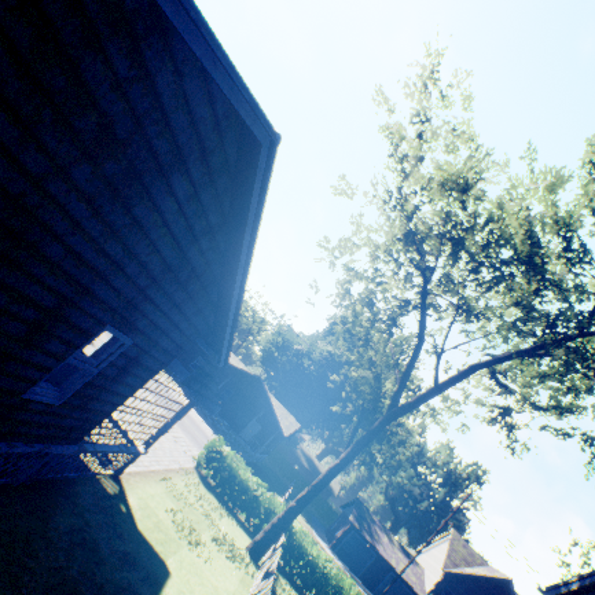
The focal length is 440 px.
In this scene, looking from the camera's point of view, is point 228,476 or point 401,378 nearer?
point 401,378

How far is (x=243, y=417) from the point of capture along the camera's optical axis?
48832 mm

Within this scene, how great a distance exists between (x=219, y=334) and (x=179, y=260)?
3.35 meters

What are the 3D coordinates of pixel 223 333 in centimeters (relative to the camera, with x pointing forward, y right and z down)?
(952, -159, 81)

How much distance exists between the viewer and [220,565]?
45.9 ft

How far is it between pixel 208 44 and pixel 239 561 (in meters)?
16.9

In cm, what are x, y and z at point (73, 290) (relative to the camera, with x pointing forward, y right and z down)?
(570, -284, -6)

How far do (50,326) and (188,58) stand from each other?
3725 millimetres

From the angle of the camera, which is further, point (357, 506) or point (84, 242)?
point (357, 506)

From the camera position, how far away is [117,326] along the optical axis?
707 centimetres

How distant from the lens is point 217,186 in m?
6.41

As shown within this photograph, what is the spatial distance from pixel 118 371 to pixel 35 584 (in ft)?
11.7

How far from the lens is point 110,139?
14.9 feet

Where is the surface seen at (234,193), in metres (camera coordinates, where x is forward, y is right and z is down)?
(6.73, -0.93, -1.53)

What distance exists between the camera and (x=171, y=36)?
168 inches

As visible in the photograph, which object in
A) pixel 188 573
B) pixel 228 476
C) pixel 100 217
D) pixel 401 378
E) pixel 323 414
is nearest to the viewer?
pixel 100 217

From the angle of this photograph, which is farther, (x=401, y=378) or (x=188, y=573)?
(x=401, y=378)

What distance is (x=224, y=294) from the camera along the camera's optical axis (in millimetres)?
8771

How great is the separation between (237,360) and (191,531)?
41418mm

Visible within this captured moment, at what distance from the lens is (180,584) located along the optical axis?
10630 mm

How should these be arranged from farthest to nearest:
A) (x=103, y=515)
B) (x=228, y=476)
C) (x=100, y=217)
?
(x=228, y=476)
(x=103, y=515)
(x=100, y=217)

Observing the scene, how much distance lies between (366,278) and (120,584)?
14733 millimetres

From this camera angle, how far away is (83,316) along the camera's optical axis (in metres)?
6.23
